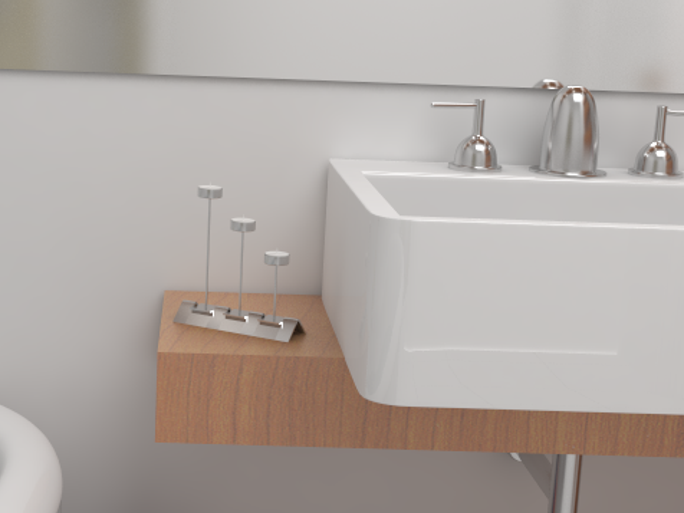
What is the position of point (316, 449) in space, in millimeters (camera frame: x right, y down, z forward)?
(-41, 309, 2054)

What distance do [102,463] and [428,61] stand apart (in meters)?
0.81

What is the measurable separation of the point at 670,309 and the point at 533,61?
0.60 m

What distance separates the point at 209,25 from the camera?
1895 millimetres

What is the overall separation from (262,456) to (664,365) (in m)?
0.76

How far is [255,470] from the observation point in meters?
2.05

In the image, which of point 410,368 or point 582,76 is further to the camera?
point 582,76

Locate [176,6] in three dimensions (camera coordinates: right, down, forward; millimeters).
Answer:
(-247, -373, 1885)

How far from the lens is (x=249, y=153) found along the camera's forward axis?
195 cm

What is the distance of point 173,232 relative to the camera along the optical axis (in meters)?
1.96

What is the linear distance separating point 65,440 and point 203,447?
0.22m

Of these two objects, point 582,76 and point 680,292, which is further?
point 582,76

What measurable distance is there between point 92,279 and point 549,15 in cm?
80

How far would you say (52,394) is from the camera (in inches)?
78.3

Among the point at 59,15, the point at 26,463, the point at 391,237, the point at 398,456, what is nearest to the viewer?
the point at 391,237

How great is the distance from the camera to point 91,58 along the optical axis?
6.18 feet

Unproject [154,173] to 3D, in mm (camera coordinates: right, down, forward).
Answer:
(-288, -128, 1939)

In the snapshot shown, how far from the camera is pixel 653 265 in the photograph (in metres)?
1.48

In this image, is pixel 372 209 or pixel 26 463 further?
pixel 26 463

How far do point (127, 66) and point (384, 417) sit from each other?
2.16 ft

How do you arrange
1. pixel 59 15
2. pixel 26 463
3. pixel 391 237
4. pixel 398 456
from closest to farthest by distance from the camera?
pixel 391 237
pixel 26 463
pixel 59 15
pixel 398 456

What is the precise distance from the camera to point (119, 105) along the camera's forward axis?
1912mm

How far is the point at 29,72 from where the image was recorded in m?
1.89
